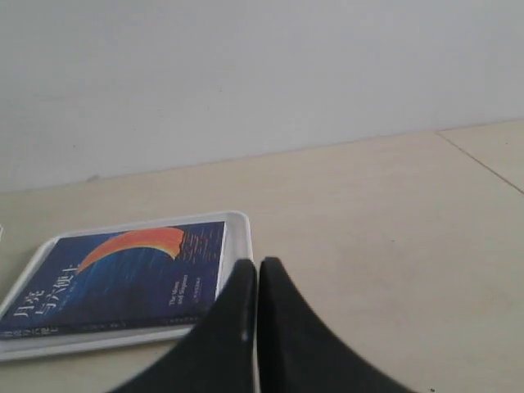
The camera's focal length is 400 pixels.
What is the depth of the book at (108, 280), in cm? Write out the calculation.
Physical span ~ 21.4 cm
Edges: (24, 287), (220, 271)
Span in the image = sqrt((220 - 24)**2 + (287 - 271)**2) = 197 px
Depth = focal length * physical span / span in the image = 400 * 21.4 / 197 = 43.5 cm
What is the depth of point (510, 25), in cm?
64.1
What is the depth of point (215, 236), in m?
0.478
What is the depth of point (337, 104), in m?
0.672
